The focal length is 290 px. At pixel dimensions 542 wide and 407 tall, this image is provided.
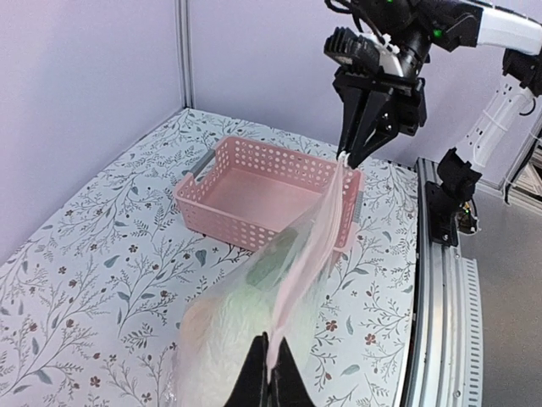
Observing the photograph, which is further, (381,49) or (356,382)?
(356,382)

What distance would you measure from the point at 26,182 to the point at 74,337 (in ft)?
1.047

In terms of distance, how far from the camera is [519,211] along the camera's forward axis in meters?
0.604

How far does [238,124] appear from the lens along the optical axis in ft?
2.581

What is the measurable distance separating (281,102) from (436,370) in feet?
2.389

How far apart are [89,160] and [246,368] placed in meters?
0.672

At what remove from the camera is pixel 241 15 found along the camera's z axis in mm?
661

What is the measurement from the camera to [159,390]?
301mm

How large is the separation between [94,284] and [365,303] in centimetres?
43.9

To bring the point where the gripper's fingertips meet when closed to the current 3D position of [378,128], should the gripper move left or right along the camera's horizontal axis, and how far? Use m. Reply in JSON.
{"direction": "right", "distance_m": 0.117}

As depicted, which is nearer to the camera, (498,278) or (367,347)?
(367,347)

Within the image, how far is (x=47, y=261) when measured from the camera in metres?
0.416

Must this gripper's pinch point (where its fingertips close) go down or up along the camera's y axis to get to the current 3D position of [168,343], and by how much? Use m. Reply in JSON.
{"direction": "down", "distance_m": 0.148}

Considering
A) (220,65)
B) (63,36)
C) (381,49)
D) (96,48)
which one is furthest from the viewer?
(220,65)

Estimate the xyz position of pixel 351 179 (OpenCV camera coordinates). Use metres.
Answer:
(0.162, -0.039, 0.544)

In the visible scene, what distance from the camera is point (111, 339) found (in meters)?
0.342

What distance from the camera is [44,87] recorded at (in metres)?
0.407

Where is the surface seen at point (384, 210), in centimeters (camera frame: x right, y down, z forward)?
(24.2, 2.3, 57.3)

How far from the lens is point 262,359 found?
75 millimetres

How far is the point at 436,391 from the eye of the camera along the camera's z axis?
30.5cm

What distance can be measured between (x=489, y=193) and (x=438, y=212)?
10.74 inches

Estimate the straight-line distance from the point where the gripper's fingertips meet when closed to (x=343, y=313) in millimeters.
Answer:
352

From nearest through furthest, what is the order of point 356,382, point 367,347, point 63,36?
point 356,382, point 367,347, point 63,36

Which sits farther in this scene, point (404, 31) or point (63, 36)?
point (63, 36)

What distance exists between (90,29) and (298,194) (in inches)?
22.51

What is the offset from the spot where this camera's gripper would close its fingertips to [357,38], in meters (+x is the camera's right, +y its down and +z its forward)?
(0.073, -0.183, 0.110)

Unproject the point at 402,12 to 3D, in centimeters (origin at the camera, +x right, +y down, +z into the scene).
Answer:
(14.1, -19.6, 23.7)
